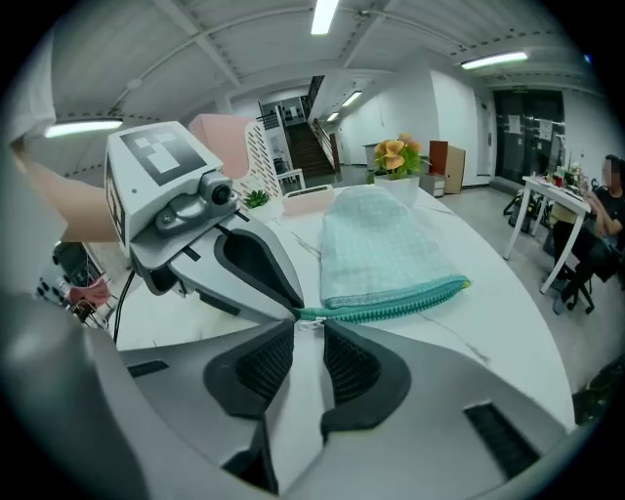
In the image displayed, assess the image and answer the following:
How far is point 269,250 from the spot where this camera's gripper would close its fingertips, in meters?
0.064

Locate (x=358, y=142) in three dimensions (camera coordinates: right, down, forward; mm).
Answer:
(1548, -3358, 3992)

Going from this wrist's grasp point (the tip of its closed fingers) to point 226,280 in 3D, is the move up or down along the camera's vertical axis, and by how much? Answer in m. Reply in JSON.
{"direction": "up", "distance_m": 0.030}

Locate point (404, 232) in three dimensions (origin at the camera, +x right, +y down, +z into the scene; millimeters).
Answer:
(117, -18, 164)

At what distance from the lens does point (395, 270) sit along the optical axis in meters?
0.128

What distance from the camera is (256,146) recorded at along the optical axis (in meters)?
0.425

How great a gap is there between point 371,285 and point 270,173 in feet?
1.749

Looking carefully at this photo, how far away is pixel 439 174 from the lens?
2.034 m

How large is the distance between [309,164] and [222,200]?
4.936 meters

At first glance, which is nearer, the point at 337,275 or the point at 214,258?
the point at 214,258

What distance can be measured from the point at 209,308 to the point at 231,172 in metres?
0.359

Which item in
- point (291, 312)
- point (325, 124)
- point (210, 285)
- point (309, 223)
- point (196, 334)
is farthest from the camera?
point (325, 124)

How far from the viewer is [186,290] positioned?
0.114m

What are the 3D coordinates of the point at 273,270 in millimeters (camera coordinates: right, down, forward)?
(-32, 20, 126)

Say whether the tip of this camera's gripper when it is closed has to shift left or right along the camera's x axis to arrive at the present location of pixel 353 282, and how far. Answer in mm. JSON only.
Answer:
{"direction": "right", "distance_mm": 45}

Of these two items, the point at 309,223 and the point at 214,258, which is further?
the point at 309,223

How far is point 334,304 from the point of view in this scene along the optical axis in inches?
4.74

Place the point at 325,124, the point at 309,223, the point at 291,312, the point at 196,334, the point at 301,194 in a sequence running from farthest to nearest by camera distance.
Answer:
the point at 325,124 → the point at 301,194 → the point at 309,223 → the point at 196,334 → the point at 291,312

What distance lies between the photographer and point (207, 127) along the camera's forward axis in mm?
264

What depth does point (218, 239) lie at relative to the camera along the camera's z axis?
104 millimetres

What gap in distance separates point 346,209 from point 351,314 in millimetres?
149

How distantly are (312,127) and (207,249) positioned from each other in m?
5.498

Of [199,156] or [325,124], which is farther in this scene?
[325,124]

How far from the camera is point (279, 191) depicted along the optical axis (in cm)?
57.0

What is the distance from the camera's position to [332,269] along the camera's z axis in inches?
5.74

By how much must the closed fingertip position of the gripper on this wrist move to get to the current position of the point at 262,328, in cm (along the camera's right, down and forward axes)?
(-2.5, 0.1, -1.8)

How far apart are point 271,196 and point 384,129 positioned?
4280mm
